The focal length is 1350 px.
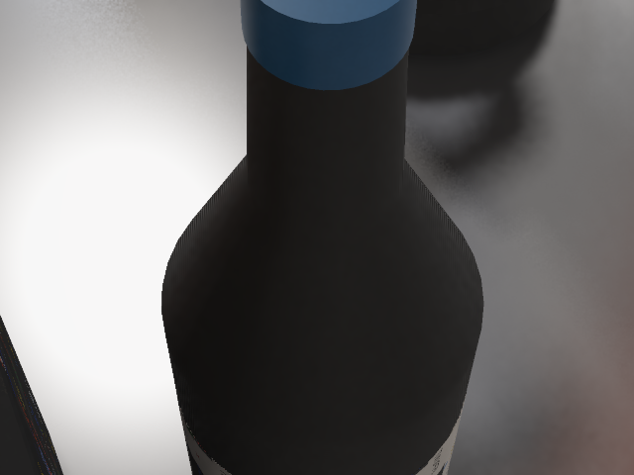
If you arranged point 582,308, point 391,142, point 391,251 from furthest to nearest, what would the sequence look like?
point 582,308
point 391,251
point 391,142

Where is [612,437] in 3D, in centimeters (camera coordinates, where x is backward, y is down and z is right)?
(-49.9, 7.4, 11.0)

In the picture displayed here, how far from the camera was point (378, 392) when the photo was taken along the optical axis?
29.1 centimetres

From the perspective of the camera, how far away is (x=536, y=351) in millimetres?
517

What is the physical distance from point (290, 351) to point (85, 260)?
269 mm

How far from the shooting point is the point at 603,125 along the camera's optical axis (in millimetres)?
573

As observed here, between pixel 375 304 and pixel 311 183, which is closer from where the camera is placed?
pixel 311 183

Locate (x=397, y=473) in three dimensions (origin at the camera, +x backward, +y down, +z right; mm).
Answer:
(-325, 57, 19)

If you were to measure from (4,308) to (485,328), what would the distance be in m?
0.19

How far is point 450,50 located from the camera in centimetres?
58.5

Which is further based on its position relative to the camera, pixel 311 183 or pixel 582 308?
pixel 582 308

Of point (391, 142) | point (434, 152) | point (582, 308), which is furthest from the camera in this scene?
point (434, 152)

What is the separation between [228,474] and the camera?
33.3cm

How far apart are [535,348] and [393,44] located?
31.3 centimetres

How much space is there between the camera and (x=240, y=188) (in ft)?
0.90

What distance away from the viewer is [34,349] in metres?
0.52

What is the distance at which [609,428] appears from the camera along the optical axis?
501 millimetres

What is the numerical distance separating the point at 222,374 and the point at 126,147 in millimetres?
285

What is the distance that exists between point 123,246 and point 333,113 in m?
0.32

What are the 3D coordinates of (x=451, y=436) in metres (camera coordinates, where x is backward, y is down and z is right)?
(-0.343, 0.051, 0.034)

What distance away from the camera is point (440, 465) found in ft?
1.15

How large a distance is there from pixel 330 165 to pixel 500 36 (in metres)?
0.36
